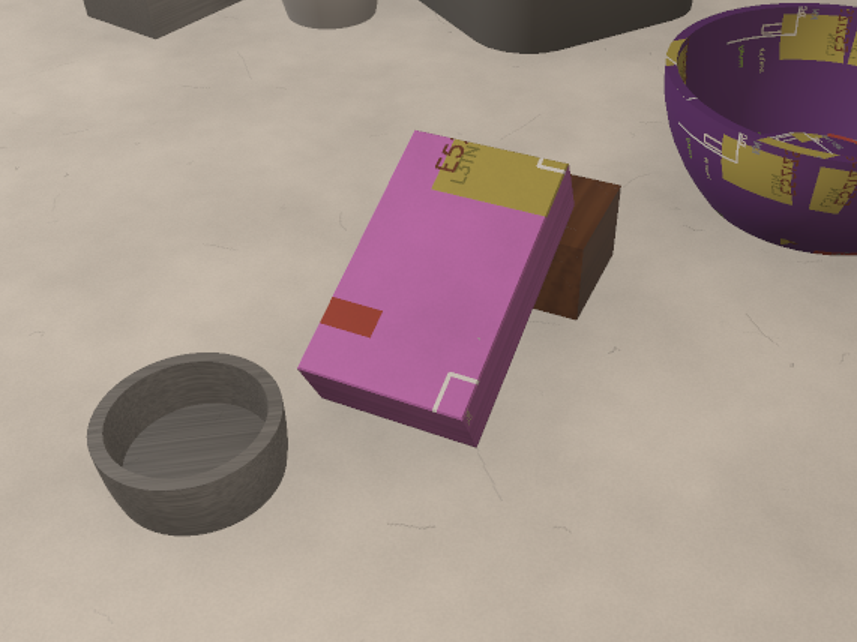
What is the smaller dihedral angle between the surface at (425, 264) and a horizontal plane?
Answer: around 24°
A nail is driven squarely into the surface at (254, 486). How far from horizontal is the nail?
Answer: around 5°
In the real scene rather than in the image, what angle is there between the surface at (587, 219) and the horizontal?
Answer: around 0°
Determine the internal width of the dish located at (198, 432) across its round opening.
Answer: around 4.2 centimetres
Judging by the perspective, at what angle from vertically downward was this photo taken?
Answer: around 50°
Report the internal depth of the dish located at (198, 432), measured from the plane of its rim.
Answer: around 1.6 centimetres
